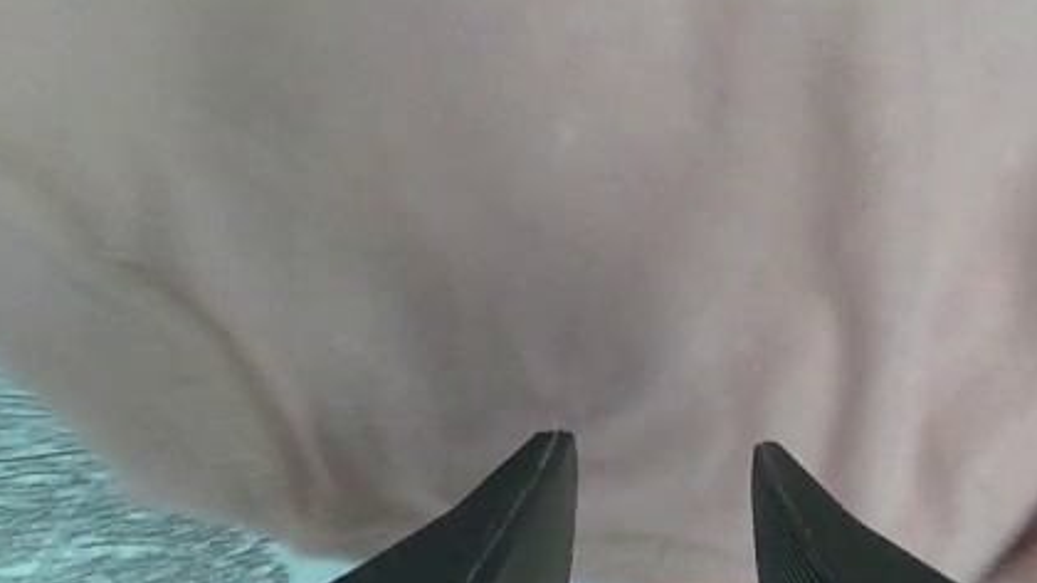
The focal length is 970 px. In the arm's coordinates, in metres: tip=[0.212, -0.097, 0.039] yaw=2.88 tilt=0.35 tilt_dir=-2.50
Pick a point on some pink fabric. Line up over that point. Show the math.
Pink fabric: pixel (966, 119)
Spot straight below the gripper: (621, 348)
Error right in the picture ≈ 0.059 m
Error up in the picture ≈ 0.039 m
Picture right, in the arm's axes = (cos(yaw), sin(yaw)) = (cos(2.88), sin(2.88)) = (-0.966, 0.259)
Picture up, in the arm's axes = (-sin(yaw), cos(yaw)) = (-0.259, -0.966)
Move = error right × picture right + error up × picture up = 0.059 × (-0.966, 0.259) + 0.039 × (-0.259, -0.966) = (-0.067, -0.022) m
Target = tip + move = (0.212, -0.097) + (-0.067, -0.022) = (0.145, -0.119) m
Length of the move = √((-0.067)² + (-0.022)²) = 0.071 m
Already lined up (within 0.02 m)? 0.071 ≥ 0.02, so no
